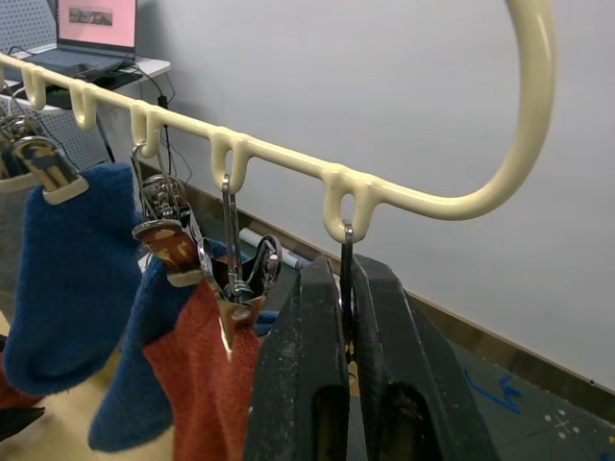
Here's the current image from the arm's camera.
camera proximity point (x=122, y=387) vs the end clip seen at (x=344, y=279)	the end clip seen at (x=344, y=279)
